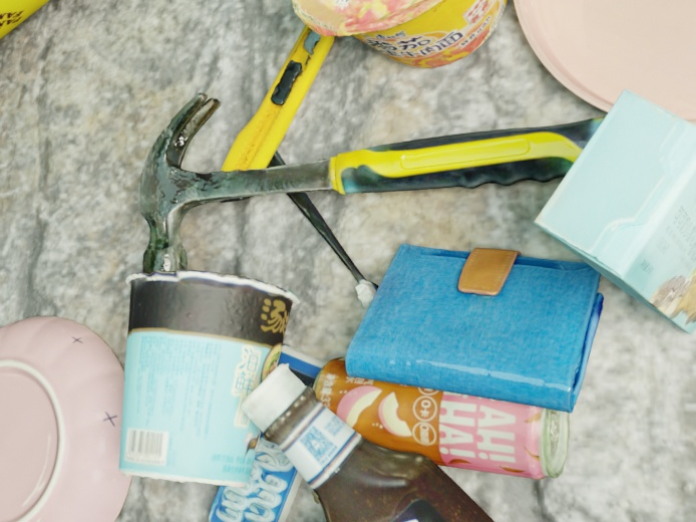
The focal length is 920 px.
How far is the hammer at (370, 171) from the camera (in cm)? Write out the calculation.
Opposite edges: (150, 227), (601, 119)
Physical span across the view ≈ 30.5 cm
Span in the image = √((601 - 150)² + (227 - 119)²) = 464 px
Distance from the camera = focal length × physical span / span in the image = 920 × 30.5 / 464 = 60.5 cm
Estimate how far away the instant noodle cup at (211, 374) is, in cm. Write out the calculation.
Opposite edges: (207, 272), (207, 483)
Physical span across the view ≈ 13.2 cm
Span in the image = 483 - 272 = 211 px
Distance from the camera = focal length × physical span / span in the image = 920 × 13.2 / 211 = 57.6 cm
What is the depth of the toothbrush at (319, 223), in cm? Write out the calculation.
Opposite edges: (274, 152), (372, 298)
Physical span across the view ≈ 12.3 cm
Span in the image = √((372 - 274)² + (298 - 152)²) = 176 px
Distance from the camera = focal length × physical span / span in the image = 920 × 12.3 / 176 = 64.3 cm
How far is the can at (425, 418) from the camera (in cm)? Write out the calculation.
Opposite edges: (313, 388), (567, 450)
Physical span across the view ≈ 15.6 cm
Span in the image = √((567 - 313)² + (450 - 388)²) = 261 px
Distance from the camera = focal length × physical span / span in the image = 920 × 15.6 / 261 = 55.0 cm
